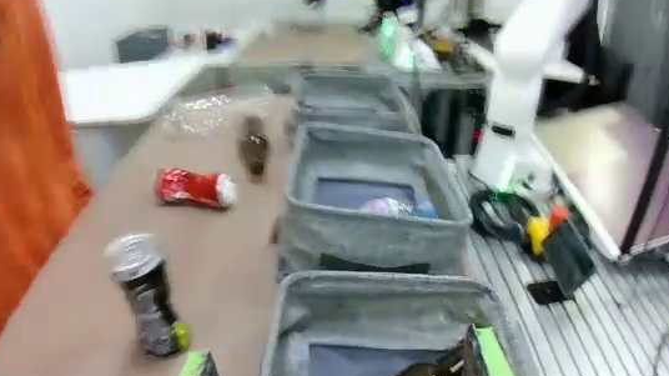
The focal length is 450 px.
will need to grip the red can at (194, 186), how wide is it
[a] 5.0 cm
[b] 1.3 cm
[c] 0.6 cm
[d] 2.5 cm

a

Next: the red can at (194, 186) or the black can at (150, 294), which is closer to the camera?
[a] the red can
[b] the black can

b

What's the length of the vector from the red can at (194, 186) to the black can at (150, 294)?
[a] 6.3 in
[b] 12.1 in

b

